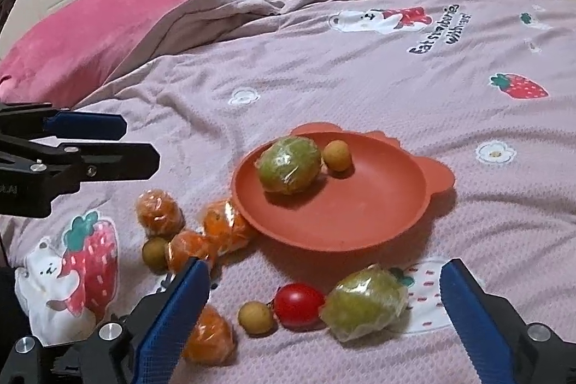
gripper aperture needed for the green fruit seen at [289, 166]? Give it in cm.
5.1 cm

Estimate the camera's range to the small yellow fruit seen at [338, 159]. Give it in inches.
11.0 in

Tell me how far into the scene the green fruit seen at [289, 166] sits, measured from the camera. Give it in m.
0.254 m

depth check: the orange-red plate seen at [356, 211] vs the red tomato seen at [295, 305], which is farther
the orange-red plate

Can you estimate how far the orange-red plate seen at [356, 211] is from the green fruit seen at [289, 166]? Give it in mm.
61 mm

